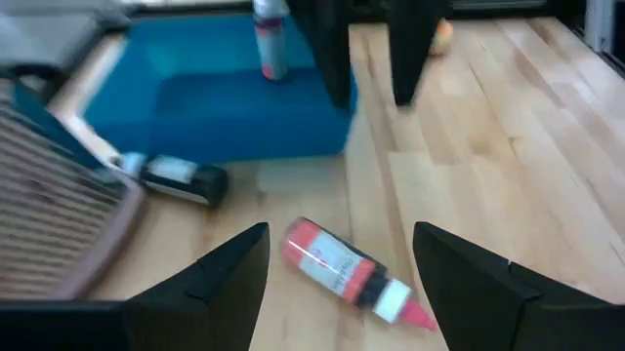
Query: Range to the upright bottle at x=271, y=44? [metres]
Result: Roughly 0.373 m.
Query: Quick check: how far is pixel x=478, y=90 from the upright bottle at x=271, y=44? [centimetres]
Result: Roughly 25.9 cm.
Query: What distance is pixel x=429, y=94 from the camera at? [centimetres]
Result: Roughly 38.7 cm.
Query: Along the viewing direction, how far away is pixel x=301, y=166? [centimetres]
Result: Roughly 32.0 cm.
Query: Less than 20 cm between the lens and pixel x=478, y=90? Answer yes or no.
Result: No.
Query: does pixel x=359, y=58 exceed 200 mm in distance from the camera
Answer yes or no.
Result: Yes.
